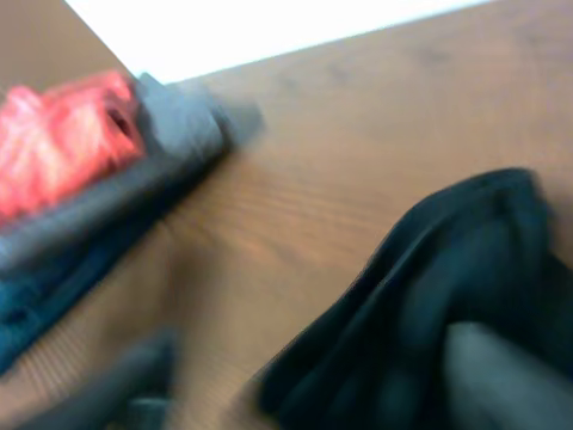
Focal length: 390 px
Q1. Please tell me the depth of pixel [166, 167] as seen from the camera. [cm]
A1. 39.3cm.

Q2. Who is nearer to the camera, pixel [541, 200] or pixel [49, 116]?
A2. Pixel [541, 200].

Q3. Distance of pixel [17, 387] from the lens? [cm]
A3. 39.4cm.

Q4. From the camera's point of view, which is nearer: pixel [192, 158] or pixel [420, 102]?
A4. Pixel [420, 102].

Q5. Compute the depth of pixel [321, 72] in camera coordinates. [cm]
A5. 45.9cm.

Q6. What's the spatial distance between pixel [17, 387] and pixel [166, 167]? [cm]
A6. 25.8cm.

